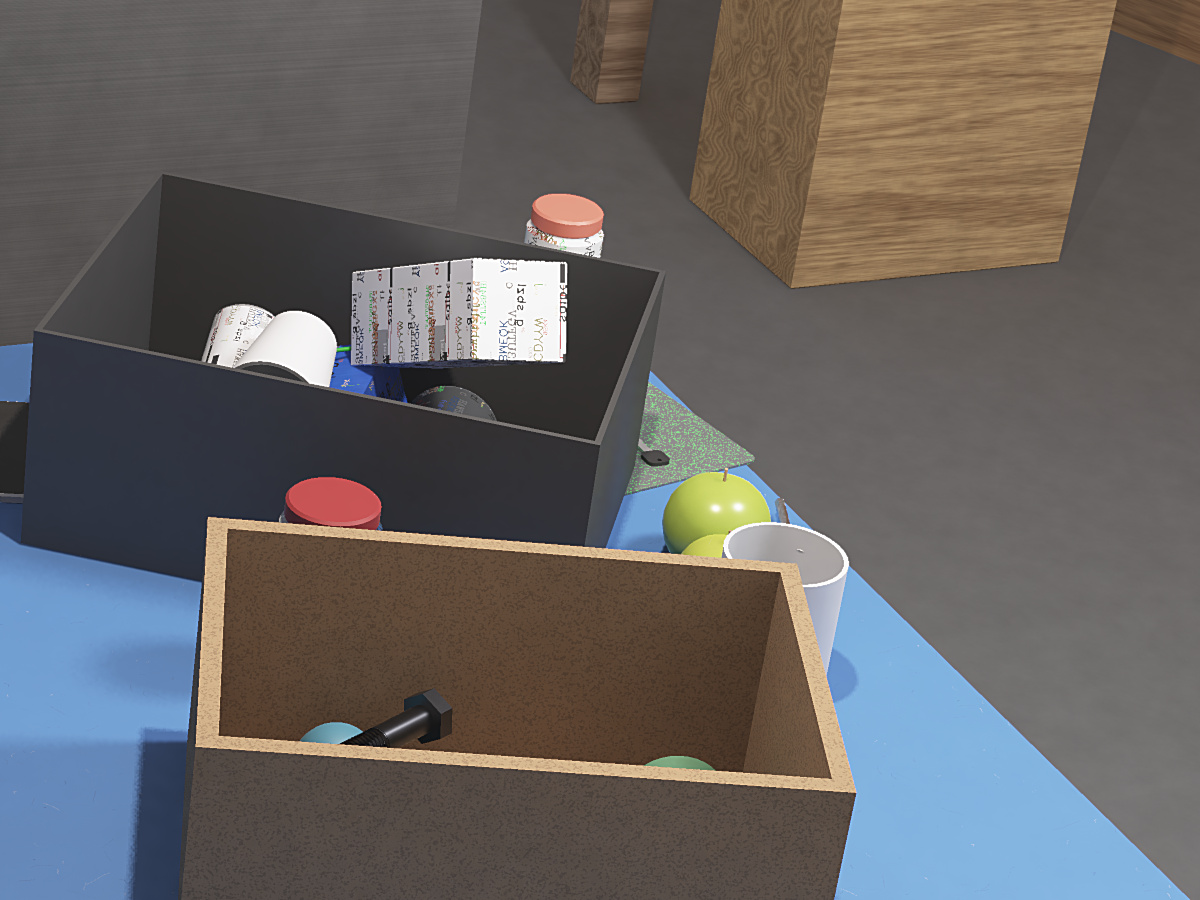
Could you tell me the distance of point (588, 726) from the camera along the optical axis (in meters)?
2.14

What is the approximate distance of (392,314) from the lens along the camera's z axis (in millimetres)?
2379

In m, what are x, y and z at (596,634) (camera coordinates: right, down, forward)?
(-0.002, 0.119, 2.103)

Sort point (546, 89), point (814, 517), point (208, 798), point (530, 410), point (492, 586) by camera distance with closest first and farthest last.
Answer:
point (208, 798) < point (492, 586) < point (530, 410) < point (814, 517) < point (546, 89)

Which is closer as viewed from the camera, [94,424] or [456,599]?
[456,599]

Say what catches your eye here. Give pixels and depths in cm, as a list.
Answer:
- key (652, 455): 256.2 cm

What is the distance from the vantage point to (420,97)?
295.6cm

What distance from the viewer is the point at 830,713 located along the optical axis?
6.393 feet

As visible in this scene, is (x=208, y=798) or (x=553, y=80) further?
(x=553, y=80)

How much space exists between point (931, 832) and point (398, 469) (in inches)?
17.33

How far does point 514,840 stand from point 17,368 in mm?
847

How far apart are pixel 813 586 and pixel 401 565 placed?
30.9 centimetres

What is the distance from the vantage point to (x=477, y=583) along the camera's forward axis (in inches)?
81.78

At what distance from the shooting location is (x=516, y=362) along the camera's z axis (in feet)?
7.57

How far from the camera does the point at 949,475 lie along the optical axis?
4111 millimetres

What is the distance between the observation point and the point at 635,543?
96.28 inches

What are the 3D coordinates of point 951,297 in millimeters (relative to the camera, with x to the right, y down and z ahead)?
(497, -215, 4592)

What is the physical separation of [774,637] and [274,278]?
2.033 ft
